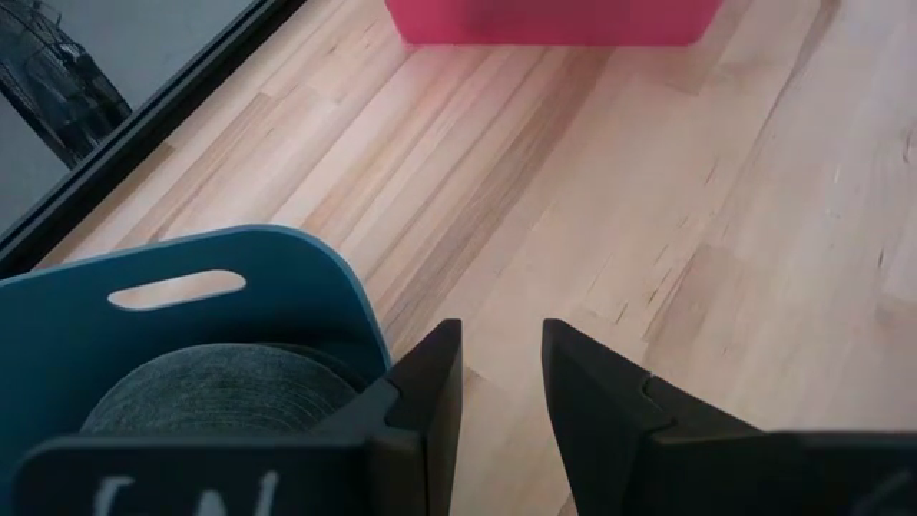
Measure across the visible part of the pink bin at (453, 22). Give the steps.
Real size ≈ 22.9 cm
Opposite edges: (396, 22), (708, 22)
Size in pixels = 708 - 396 = 312 px
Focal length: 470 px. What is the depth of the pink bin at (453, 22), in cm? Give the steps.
Depth = focal length × real size / size in pixels = 470 × 22.9 / 312 = 34.5 cm
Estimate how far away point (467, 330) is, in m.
0.279
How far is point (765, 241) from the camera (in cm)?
27.7
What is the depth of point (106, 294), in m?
0.199
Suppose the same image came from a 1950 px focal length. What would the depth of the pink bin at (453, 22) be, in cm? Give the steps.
Depth = focal length × real size / size in pixels = 1950 × 22.9 / 312 = 143.1 cm
